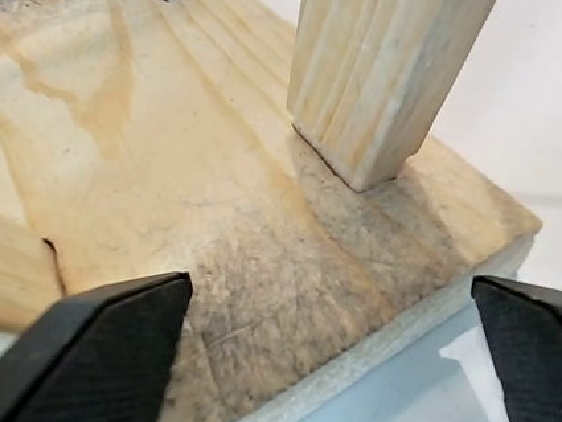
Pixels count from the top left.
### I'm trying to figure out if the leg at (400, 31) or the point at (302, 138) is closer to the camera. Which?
The leg at (400, 31), I think.

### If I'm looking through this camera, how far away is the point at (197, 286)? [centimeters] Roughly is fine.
Roughly 10 cm.

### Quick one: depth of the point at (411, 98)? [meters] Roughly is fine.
Roughly 0.10 m from the viewpoint.

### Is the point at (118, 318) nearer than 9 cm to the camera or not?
yes

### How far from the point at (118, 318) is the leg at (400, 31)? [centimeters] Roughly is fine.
It's about 8 cm.

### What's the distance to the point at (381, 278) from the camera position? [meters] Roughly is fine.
Close to 0.10 m.

